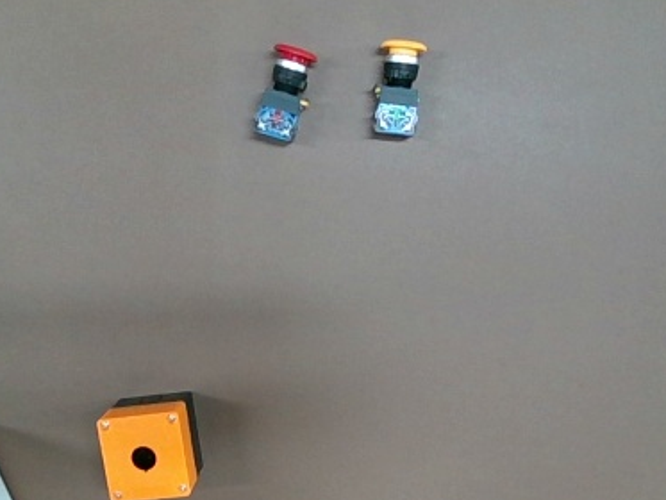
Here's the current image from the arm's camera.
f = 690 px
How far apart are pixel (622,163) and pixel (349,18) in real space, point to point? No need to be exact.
Approx. 273 millimetres.
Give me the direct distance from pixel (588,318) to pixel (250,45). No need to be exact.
Approx. 392 millimetres.
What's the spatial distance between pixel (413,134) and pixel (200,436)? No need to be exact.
Approx. 343 millimetres.
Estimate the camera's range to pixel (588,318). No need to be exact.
Approx. 637 millimetres.
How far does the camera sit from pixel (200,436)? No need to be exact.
Approx. 648 millimetres.
